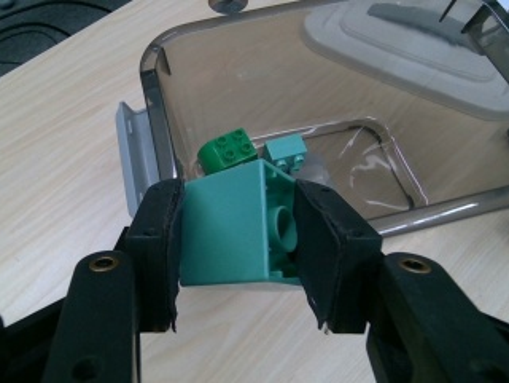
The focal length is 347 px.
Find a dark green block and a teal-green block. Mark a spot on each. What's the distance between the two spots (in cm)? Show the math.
Dark green block: pixel (228, 149), depth: about 30.3 cm
Teal-green block: pixel (234, 232), depth: about 9.0 cm
Offset in the image plane: about 4.9 cm
Depth offset = 30.3 - 9.0 = 21.3 cm
Total distance = sqrt(offset in the image plane^2 + depth offset^2) = sqrt(4.9^2 + 21.3^2) = 21.9 cm
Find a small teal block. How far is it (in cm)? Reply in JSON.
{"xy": [285, 149], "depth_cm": 29.2}
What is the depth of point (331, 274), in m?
0.076
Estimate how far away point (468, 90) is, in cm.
34.3
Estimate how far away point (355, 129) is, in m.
0.338
